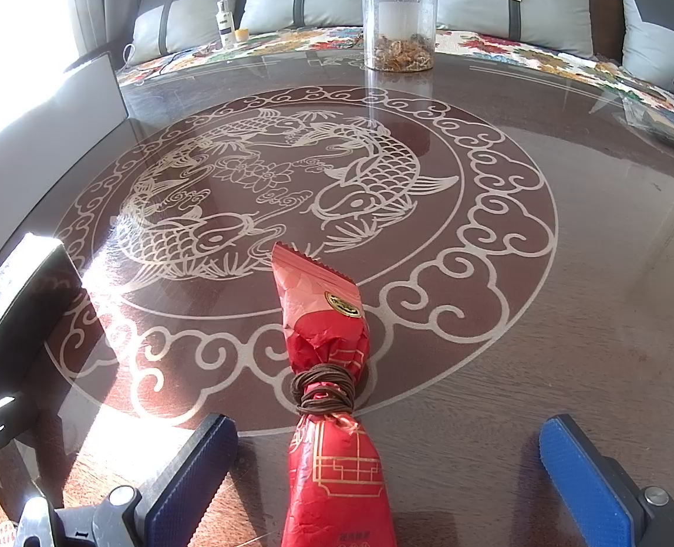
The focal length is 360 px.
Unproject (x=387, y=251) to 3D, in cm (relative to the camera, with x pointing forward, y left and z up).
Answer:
(16.3, -2.3, 1.0)

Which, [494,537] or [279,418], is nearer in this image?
[494,537]

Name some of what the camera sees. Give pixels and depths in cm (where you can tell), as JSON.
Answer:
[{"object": "brown cord", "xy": [324, 390]}, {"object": "clear jar", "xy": [400, 23]}, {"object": "red packet", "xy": [330, 440], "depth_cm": 8.2}]

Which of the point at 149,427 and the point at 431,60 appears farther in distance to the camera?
the point at 431,60

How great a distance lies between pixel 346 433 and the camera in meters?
0.084

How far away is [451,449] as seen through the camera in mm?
101

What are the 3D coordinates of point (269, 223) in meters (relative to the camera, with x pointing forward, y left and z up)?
(0.187, 0.036, 0.027)

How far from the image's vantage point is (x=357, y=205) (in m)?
0.189

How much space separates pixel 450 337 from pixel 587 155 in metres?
0.210

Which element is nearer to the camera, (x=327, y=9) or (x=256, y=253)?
(x=256, y=253)

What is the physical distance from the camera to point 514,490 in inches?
3.45

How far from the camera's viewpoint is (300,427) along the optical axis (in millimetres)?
93

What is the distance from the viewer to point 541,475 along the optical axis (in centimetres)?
8.9

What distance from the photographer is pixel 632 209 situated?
173 millimetres

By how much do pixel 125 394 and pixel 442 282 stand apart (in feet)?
0.471

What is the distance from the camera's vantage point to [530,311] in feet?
0.434

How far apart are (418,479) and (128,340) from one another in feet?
0.449

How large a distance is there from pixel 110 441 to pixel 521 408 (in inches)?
6.25
